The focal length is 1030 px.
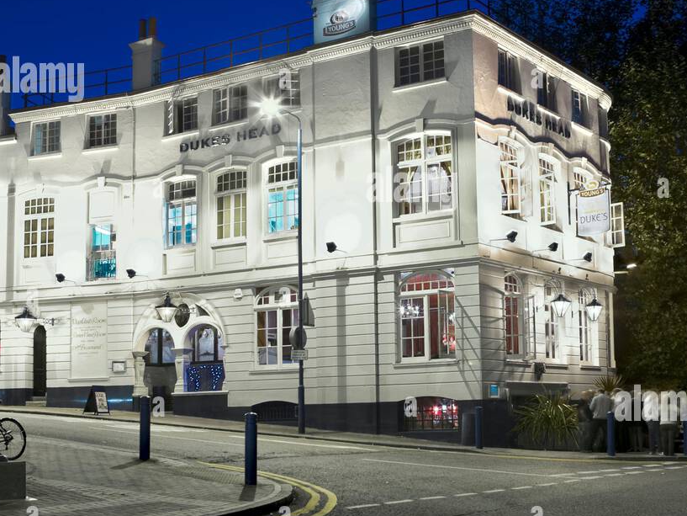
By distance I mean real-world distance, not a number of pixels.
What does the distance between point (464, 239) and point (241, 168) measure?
8506 mm

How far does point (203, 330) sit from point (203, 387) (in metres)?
2.01

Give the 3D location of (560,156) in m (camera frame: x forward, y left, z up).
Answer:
(33.12, -7.04, 3.30)

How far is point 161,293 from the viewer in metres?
34.7

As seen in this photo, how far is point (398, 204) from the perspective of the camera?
3033 cm

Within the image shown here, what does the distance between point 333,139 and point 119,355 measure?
10620mm

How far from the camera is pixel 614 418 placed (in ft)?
79.4

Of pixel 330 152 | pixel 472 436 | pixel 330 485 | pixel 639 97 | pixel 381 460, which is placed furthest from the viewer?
pixel 639 97

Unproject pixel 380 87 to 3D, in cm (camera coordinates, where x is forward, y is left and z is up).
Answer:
(3074, -110, 508)

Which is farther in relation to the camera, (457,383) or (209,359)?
(209,359)

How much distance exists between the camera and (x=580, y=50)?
148ft

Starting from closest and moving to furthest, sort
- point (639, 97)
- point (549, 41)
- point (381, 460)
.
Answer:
point (381, 460), point (639, 97), point (549, 41)

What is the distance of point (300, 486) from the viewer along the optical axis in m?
15.3

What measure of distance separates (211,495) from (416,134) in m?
18.0

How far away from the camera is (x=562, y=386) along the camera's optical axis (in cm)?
3203

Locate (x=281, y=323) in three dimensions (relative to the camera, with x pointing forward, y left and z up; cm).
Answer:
(3210, 191, -202)

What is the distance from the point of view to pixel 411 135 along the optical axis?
30031 mm

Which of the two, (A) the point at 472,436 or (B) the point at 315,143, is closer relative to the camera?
(A) the point at 472,436

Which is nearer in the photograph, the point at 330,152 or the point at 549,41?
the point at 330,152

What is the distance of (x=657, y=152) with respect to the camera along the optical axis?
35690mm

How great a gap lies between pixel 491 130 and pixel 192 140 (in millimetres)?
10556

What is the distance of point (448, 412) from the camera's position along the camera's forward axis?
29.2 meters

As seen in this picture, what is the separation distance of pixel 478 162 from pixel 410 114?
2.64m
